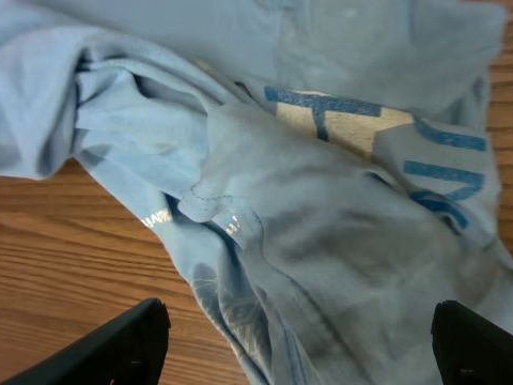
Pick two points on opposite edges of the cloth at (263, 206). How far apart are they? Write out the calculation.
True size ≈ 13.2 cm
Edges: (241, 364), (281, 84)
Size in pixels = √((281 - 241)² + (364 - 84)²) = 283 px
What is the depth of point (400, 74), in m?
0.149
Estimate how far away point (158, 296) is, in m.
0.221
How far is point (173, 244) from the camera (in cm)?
19.5
